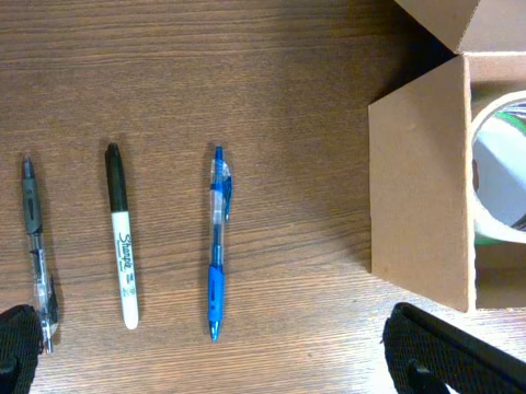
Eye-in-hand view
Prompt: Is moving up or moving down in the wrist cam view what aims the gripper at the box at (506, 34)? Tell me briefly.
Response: It's up.

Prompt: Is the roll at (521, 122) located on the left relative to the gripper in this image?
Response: nope

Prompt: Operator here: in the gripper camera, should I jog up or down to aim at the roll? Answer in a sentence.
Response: It has to go up to point at the roll.

